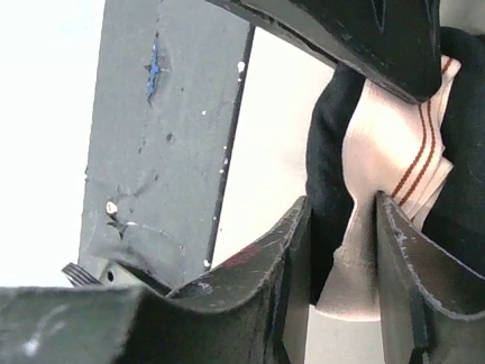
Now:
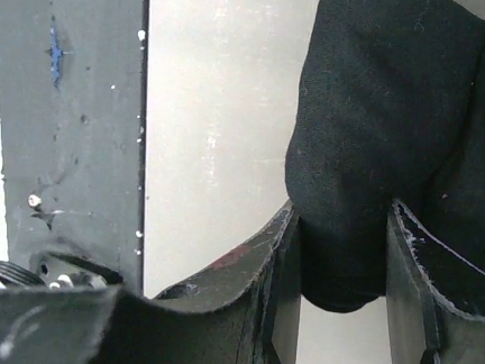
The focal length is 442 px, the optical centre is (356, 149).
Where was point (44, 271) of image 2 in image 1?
[109, 278]
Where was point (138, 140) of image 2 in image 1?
[221, 171]
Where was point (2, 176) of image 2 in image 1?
[85, 177]
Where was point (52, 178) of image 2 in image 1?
[131, 189]
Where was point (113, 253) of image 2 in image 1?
[178, 275]
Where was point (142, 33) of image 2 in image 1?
[241, 64]
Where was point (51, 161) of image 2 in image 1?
[132, 172]
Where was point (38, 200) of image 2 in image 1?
[115, 208]
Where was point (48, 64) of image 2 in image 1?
[145, 79]
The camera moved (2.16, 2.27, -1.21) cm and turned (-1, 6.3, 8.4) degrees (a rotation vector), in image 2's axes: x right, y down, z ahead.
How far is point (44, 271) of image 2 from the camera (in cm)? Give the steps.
Same point in image 1: (109, 278)
Lens distortion: too large to triangulate
Depth by eye ~ 26.0 cm
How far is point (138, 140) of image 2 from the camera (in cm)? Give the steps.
Same point in image 1: (221, 171)
Lens distortion: small
Corrected for the turn = (221, 171) rotated by (1, -6.3, -8.4) degrees = (171, 188)
Shift in y = 188 - 140 = 48 px
Pixels from centre = 188 - 149 = 39 px
Depth = (focal length * move down - pixels from centre * move ahead) / shift = (442 * 2.27 - 39 * (-1.21)) / 48 = (1003.34 - (-47.19)) / 48 = 1050.53 / 48 = 21.9 cm
